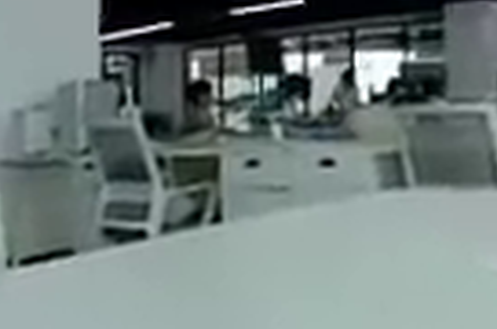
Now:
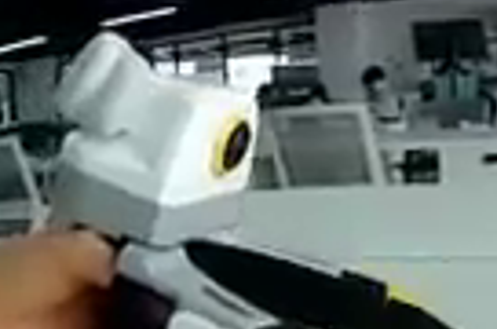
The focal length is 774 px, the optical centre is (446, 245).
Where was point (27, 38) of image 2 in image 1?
[153, 23]
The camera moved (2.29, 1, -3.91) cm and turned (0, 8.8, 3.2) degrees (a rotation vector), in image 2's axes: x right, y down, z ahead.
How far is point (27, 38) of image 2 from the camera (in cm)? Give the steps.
In image 1: (153, 23)
Lens distortion: too large to triangulate
Estimated depth ≈ 524.9 cm
